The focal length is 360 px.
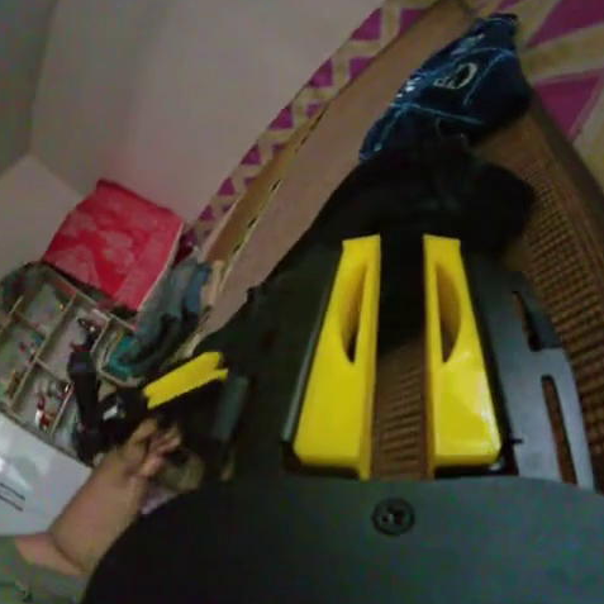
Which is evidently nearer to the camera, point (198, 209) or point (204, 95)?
point (204, 95)

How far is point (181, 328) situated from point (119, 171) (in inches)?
140.27

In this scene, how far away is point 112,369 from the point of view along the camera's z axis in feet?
14.06

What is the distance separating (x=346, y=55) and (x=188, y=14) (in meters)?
1.41

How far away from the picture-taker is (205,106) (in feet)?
9.94

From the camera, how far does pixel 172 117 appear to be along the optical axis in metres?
3.21

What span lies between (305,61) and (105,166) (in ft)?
9.62

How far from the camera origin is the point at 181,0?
7.262 ft

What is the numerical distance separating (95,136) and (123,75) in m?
1.00

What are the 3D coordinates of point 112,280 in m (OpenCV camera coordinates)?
(-2.229, -0.173, 3.988)

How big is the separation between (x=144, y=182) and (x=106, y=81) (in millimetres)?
1323

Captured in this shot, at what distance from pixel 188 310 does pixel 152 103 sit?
2774 mm

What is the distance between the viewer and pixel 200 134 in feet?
10.85

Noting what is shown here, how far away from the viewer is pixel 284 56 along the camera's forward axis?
245.1 centimetres

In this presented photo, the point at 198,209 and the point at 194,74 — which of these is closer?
the point at 194,74

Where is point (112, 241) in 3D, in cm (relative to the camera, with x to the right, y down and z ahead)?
(-231.1, -63.0, 406.2)

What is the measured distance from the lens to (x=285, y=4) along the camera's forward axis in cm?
210.0

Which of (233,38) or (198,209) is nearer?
(233,38)

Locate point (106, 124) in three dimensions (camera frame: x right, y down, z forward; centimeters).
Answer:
(-226.6, -179.9, 343.1)

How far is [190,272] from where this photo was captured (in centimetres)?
157.3

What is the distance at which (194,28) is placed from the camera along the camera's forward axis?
7.889 feet
